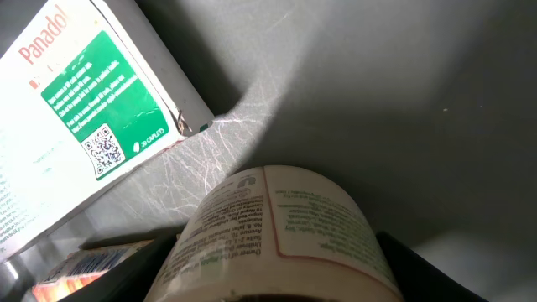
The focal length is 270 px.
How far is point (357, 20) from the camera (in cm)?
8.2
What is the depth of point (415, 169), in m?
0.095
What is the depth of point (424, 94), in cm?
8.6
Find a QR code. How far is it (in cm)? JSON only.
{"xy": [101, 146], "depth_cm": 8.6}
